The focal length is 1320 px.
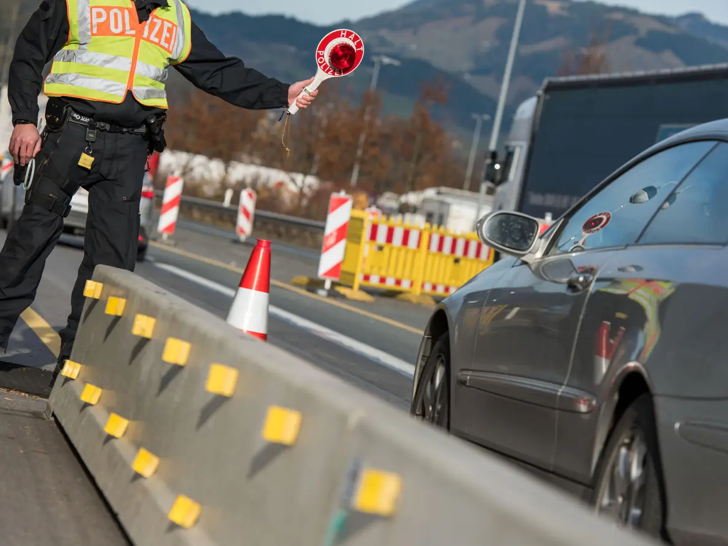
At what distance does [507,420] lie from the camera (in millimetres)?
4692

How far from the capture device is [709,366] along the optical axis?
3158mm

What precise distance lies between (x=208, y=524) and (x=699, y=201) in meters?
1.72

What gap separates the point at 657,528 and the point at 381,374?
6719 mm

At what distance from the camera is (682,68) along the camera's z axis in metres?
19.9

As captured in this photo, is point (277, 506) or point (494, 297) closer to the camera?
point (277, 506)

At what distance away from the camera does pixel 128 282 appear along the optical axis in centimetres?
535

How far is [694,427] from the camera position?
316cm

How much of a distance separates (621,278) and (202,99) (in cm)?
7701

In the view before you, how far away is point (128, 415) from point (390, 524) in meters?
2.40

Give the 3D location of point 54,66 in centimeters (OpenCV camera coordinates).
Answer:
(-153, -102, 654)

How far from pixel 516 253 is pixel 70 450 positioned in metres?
1.96

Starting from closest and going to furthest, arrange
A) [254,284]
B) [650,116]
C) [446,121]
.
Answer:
[254,284] → [650,116] → [446,121]

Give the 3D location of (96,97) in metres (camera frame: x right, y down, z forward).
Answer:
(-1.30, -0.85, 6.44)

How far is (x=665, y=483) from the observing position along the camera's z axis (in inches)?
127

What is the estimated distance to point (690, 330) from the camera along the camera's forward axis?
3328mm

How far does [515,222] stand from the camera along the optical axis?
5372 millimetres

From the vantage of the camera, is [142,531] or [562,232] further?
[562,232]

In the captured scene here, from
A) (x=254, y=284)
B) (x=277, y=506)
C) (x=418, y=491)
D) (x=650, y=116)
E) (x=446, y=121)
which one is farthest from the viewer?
(x=446, y=121)

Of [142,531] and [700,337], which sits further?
[142,531]

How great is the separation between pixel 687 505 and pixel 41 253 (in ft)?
14.1

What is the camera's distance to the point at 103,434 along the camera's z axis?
487cm

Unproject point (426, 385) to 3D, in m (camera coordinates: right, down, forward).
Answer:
(0.29, 0.53, 6.27)
